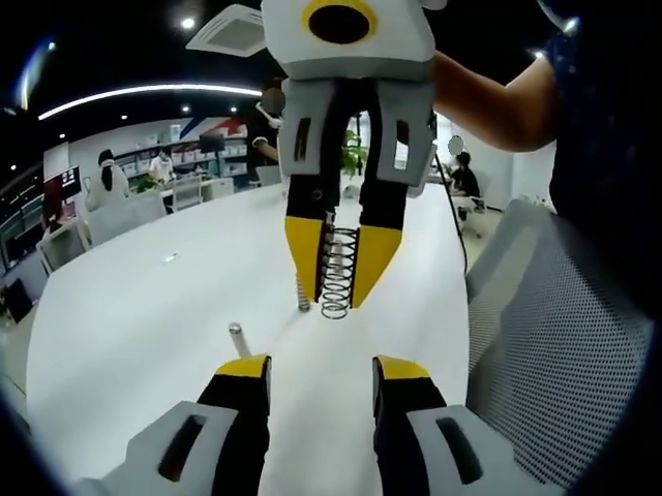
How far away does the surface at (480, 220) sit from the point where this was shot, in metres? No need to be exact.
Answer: 3.53
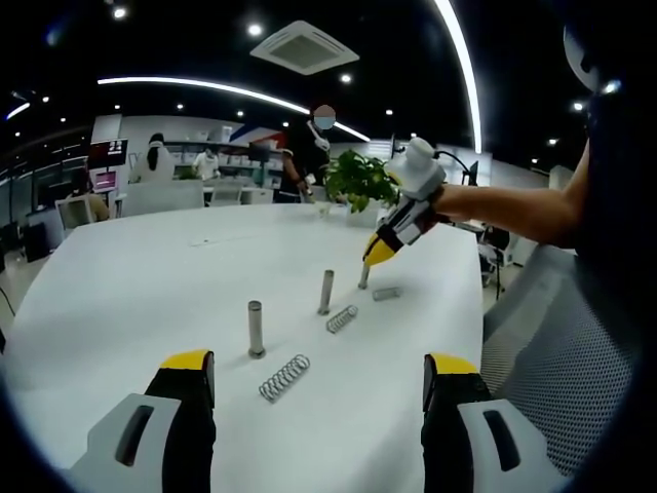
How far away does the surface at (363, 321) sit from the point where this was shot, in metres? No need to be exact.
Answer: 0.26
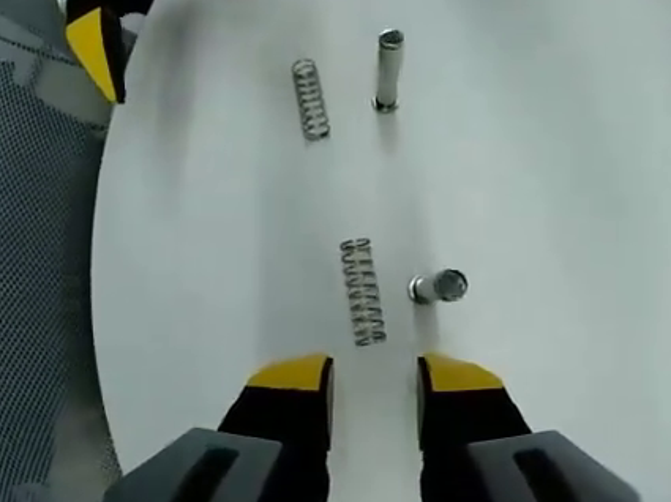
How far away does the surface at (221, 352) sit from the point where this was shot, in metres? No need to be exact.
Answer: 0.17
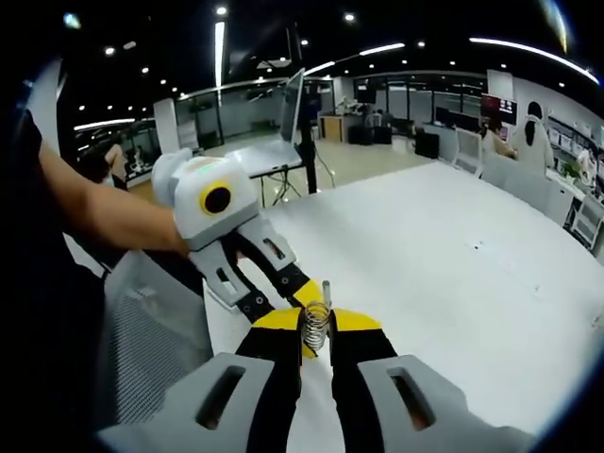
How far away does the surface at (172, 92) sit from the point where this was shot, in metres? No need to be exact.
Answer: 3.44
